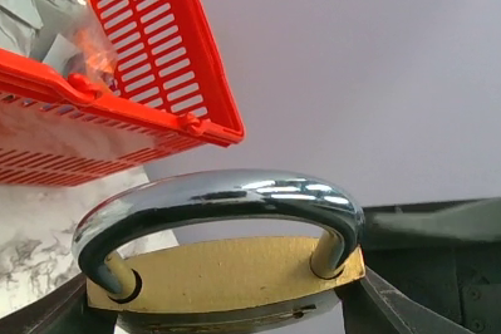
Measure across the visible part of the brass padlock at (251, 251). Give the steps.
Physical size ≈ 5.7 cm
Endpoints: (78, 260), (358, 247)
Apparent size = sqrt((358 - 78)^2 + (260 - 247)^2) = 280 px
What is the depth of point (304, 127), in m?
0.793
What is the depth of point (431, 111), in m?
0.738
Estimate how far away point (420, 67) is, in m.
0.730
